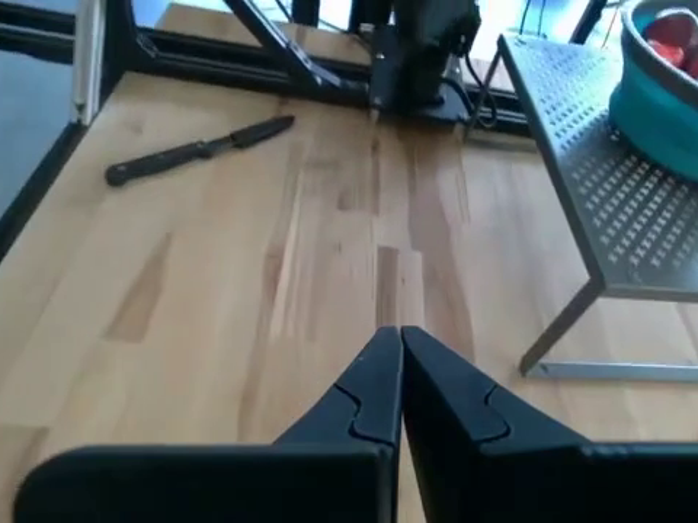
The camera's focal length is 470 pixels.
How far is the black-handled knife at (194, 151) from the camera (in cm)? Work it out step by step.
Physical size: about 21.1 cm
Endpoints: (107, 178), (293, 122)
Size in the image = sqrt((293 - 107)^2 + (178 - 122)^2) = 194 px
Depth = focal length * physical size / size in the image = 470 * 21.1 / 194 = 51.1 cm
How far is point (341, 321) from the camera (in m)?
0.406
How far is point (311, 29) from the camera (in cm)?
69.8
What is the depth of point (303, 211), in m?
0.477
